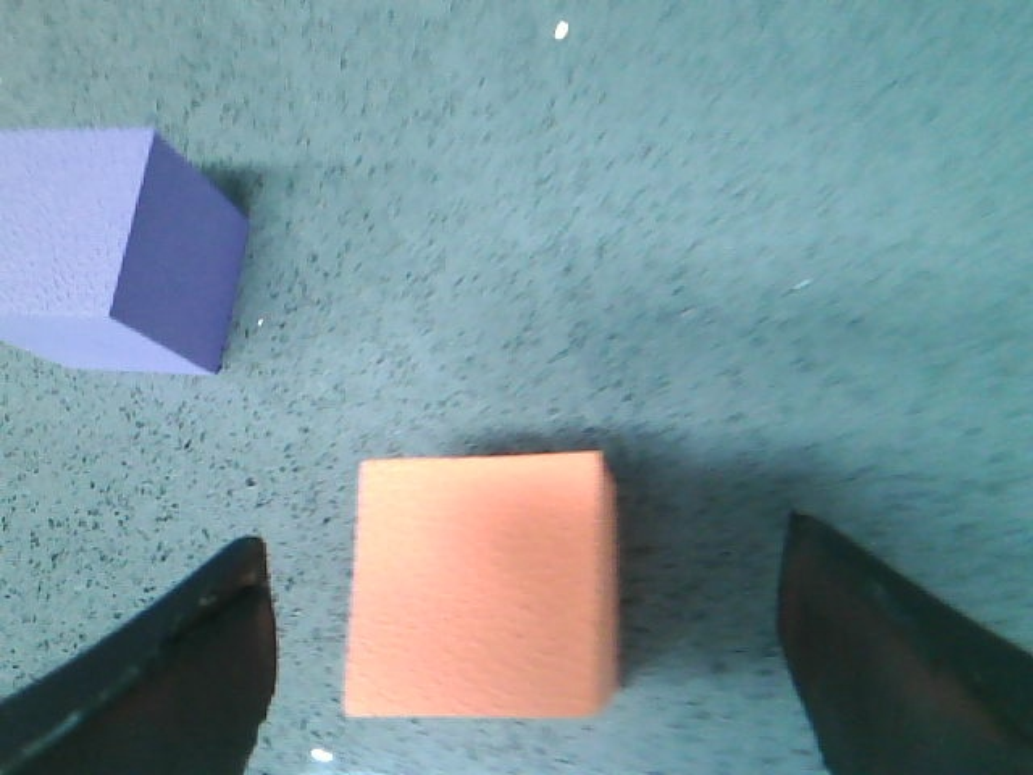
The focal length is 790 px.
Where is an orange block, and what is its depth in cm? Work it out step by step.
Location: (486, 577)
Endpoints: (480, 457), (480, 716)
Apparent size = 716 - 457 = 259 px
Real size ~ 5.7 cm
Depth = focal length * real size / apparent size = 790 * 5.7 / 259 = 17.4 cm
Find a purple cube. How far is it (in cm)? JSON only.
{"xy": [120, 242], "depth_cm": 22.8}
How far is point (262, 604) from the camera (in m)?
0.106
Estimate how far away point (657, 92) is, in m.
0.283
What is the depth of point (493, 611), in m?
0.182
